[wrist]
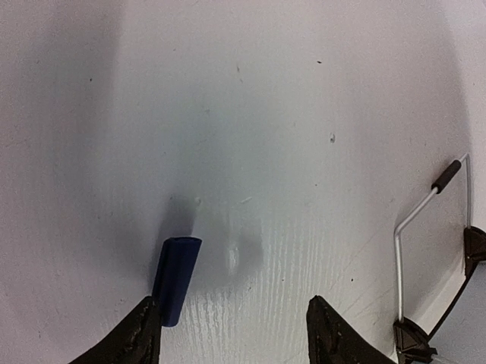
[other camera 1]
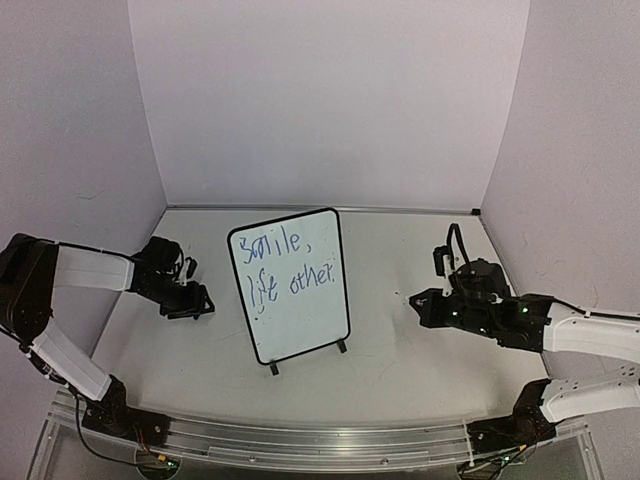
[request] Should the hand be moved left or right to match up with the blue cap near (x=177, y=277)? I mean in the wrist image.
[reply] left
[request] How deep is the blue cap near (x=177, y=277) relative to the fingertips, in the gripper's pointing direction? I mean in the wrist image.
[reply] 0.010 meters
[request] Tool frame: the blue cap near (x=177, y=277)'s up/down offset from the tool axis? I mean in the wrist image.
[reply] 0.006 meters up
